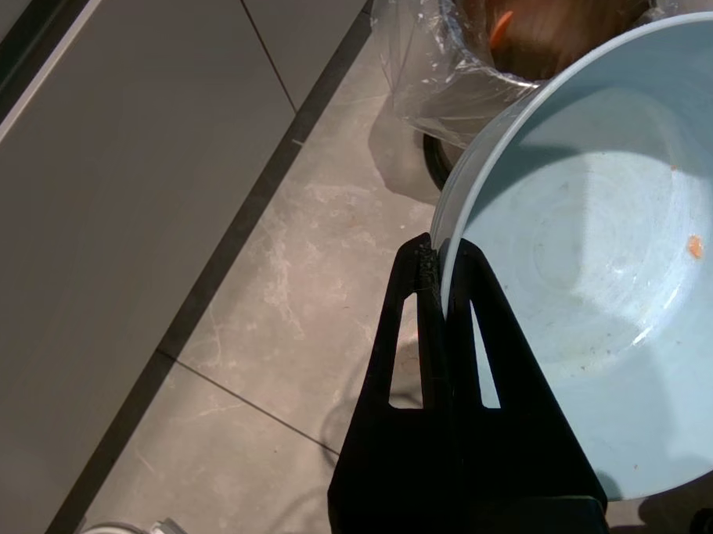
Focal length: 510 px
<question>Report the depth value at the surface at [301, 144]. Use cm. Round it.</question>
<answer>Approximately 77 cm.</answer>
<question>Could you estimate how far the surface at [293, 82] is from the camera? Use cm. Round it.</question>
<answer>Roughly 62 cm.</answer>
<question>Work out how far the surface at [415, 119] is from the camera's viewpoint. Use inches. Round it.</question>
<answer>Maybe 20 in.</answer>
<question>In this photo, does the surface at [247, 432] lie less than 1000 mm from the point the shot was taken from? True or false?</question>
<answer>True</answer>
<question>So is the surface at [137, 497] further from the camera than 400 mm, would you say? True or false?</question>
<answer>True</answer>
